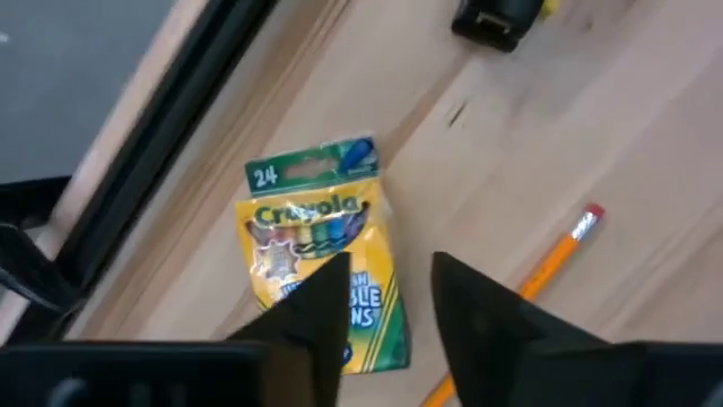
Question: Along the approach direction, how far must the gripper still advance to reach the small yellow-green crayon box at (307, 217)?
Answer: Roughly 8.1 cm.

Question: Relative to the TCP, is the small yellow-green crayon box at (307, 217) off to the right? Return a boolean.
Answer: False

